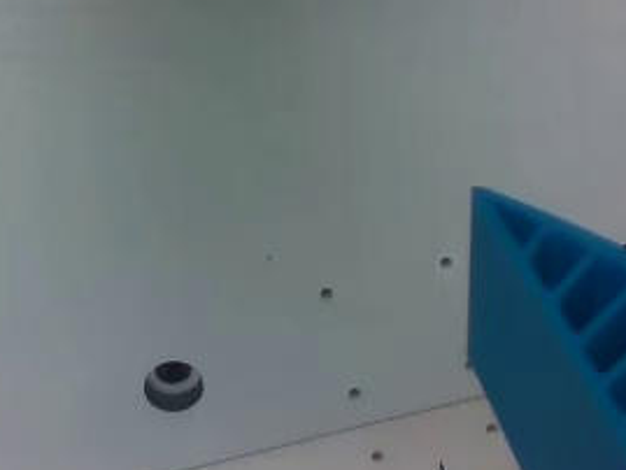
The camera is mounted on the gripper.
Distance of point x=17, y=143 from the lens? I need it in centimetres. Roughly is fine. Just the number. 33
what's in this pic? A pale grey surface with small holes in it, a dark grey ring-shaped object lying on it, and a blue ribbed gripper finger at the right edge.
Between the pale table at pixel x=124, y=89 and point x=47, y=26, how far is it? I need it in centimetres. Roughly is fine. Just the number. 2
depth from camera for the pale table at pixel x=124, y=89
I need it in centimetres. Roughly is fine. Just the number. 32
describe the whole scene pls The camera looks at a pale, mostly bare surface with several small dark holes and a seam running near the bottom. A small round dark grey piece with a lighter rim and a dark opening sits at the lower left. A blue gripper finger with open ribbed slots comes in from the right.
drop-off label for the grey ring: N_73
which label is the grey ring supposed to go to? N_73
